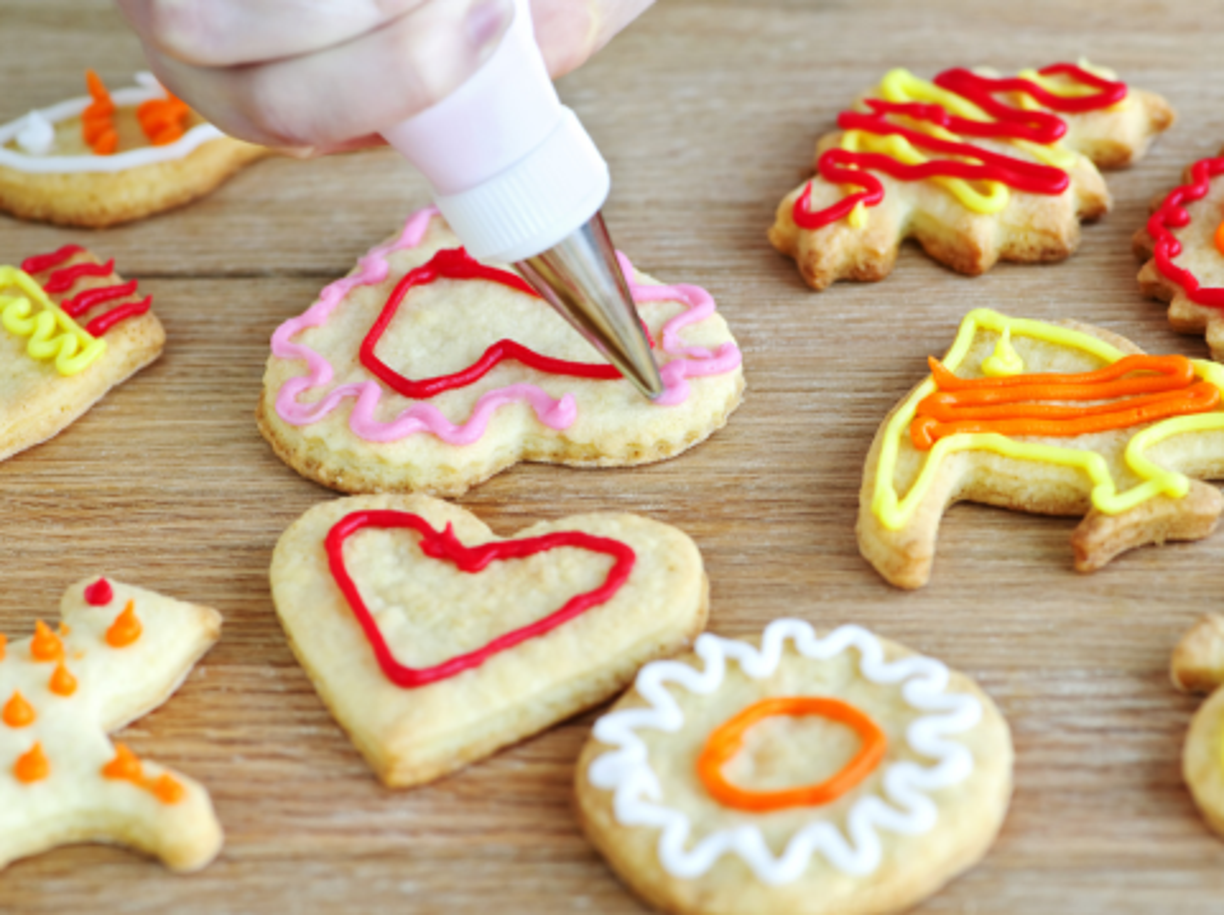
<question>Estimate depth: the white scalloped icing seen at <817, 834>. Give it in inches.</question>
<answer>11.2 inches</answer>
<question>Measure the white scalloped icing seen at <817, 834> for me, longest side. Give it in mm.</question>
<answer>52 millimetres</answer>
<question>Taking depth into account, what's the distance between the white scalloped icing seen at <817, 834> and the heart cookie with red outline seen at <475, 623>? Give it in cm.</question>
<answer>6.2 centimetres</answer>
